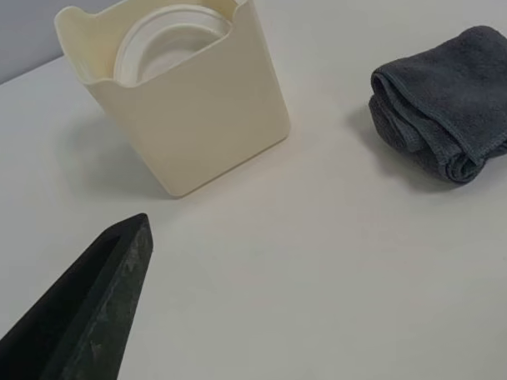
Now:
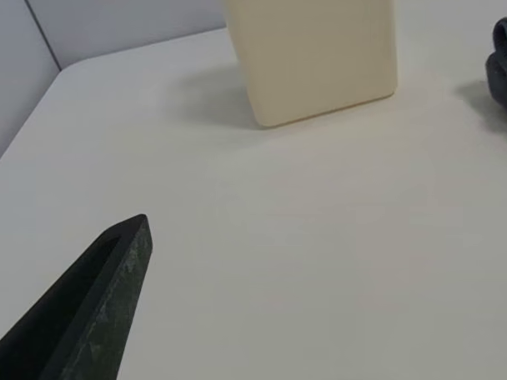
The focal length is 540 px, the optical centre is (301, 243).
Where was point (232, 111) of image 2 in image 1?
[135, 173]
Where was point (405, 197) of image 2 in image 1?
[327, 268]
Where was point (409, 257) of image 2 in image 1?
[344, 337]
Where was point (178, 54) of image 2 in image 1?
[48, 90]
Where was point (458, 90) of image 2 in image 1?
[347, 121]
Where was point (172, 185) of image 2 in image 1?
hidden
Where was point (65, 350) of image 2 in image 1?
on the gripper
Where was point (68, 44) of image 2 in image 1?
out of view
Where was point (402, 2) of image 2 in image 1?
out of view
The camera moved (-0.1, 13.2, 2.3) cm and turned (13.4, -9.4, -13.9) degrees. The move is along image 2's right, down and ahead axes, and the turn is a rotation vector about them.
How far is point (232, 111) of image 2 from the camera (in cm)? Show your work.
Same point in image 1: (135, 173)
Lens distortion: small
Without the rotation = (135, 173) rotated by (-13.4, 9.4, 13.9) degrees = (234, 273)
Shift in y = 273 - 111 = 162 px
Pixels from centre = 273 - 243 = 30 px
Depth = (focal length * move down - pixels from centre * move ahead) / shift = (540 * 13.2 - 30 * 2.3) / 162 = (7128 - 69) / 162 = 7059 / 162 = 43.6 cm
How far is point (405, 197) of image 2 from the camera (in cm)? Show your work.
Same point in image 1: (327, 268)
Lens distortion: small
Without the rotation = (327, 268) rotated by (-13.4, 9.4, 13.9) degrees = (397, 416)
Shift in y = 416 - 197 = 219 px
Pixels from centre = 416 - 243 = 173 px
Depth = (focal length * move down - pixels from centre * move ahead) / shift = (540 * 13.2 - 173 * 2.3) / 219 = (7128 - 397.9) / 219 = 6730.1 / 219 = 30.7 cm
